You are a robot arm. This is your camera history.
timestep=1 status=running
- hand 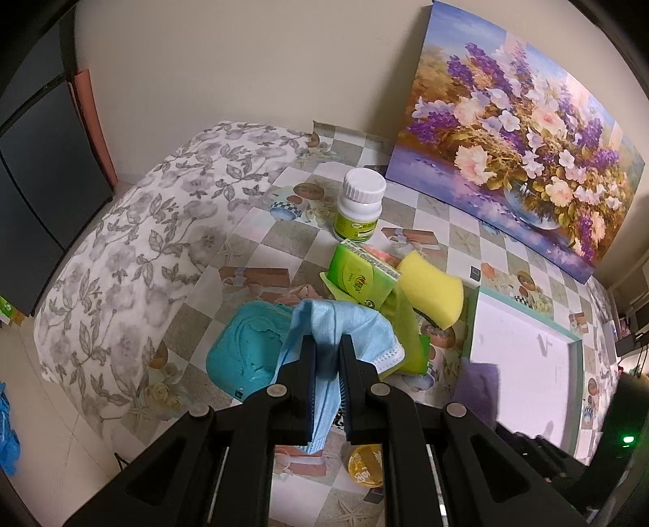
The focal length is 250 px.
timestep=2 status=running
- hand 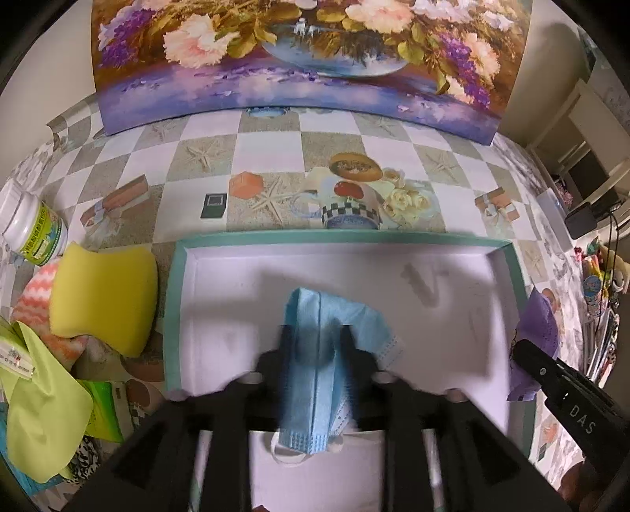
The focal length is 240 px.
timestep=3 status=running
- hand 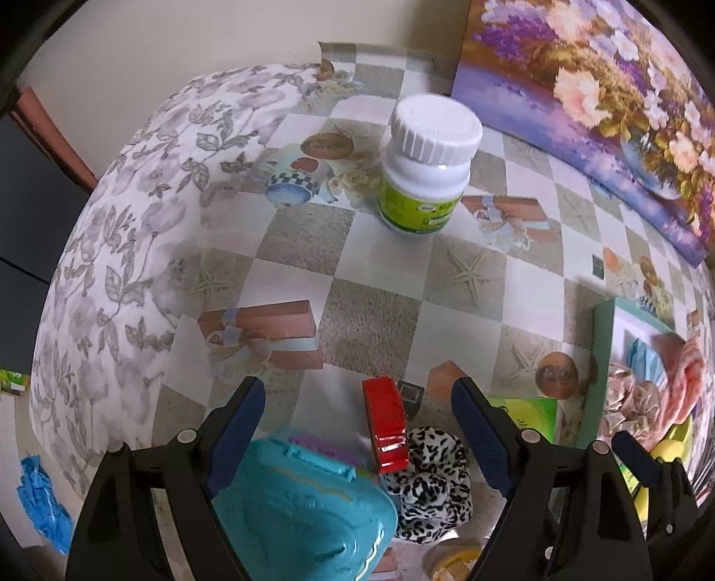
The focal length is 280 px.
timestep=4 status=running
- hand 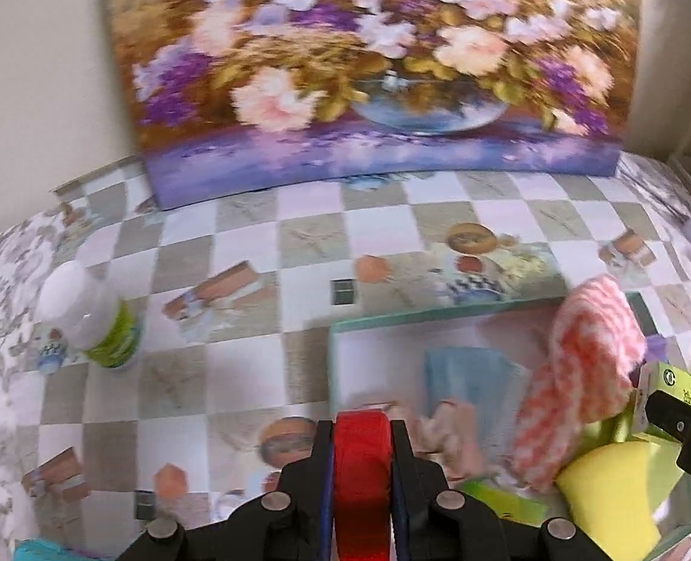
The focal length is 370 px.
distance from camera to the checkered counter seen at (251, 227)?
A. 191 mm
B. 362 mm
B. 362 mm
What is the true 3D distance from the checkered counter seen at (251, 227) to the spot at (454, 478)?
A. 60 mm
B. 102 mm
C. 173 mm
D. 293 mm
D. 293 mm
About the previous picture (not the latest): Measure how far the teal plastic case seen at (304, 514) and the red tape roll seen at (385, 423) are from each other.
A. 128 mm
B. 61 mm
B. 61 mm
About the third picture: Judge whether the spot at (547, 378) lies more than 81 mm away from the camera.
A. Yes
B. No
A. Yes
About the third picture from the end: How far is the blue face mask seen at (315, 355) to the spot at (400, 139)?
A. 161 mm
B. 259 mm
B. 259 mm
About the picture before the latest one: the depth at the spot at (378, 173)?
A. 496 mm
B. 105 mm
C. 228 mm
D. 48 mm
C. 228 mm
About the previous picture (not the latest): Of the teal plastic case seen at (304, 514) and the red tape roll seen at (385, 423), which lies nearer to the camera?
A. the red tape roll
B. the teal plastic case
B. the teal plastic case
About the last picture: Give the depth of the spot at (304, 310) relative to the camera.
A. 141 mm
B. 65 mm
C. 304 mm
C. 304 mm
